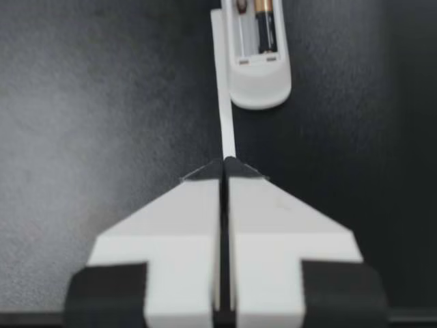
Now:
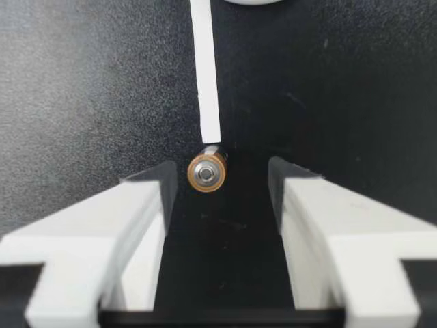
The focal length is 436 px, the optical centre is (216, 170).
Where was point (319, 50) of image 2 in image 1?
[298, 137]
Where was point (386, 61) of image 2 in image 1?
[340, 142]
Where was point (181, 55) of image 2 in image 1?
[214, 141]
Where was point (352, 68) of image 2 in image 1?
[319, 147]
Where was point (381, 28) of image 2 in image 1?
[334, 123]
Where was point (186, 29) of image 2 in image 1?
[217, 127]
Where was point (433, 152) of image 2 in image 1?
[376, 197]
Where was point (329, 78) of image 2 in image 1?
[305, 153]
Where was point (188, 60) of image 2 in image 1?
[218, 144]
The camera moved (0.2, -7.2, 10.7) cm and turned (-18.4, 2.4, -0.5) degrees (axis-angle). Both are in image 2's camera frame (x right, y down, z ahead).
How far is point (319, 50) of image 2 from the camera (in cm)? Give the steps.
Match in image 1: (298, 137)
Lens distortion: small
With the camera's turn undone = (298, 137) rotated by (18.4, -2.4, 0.5) degrees = (286, -11)
Shift in y = -11 - 50 = -61 px
Pixels from centre = -11 - 170 = -181 px
Depth = (focal length * move down - pixels from centre * move ahead) / shift = (436 * (-7.2) - (-181) * 10.7) / (-61) = (-3139.2 - (-1936.7)) / (-61) = -1202.5 / (-61) = 19.7 cm
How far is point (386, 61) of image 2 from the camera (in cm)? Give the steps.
Match in image 1: (340, 142)
Lens distortion: small
With the camera's turn undone = (340, 142) rotated by (18.4, -2.4, 0.5) degrees = (330, -4)
Shift in y = -4 - 61 = -65 px
Pixels from centre = -4 - 170 = -174 px
Depth = (focal length * move down - pixels from centre * move ahead) / shift = (436 * (-7.2) - (-174) * 10.7) / (-65) = (-3139.2 - (-1861.8)) / (-65) = -1277.4 / (-65) = 19.7 cm
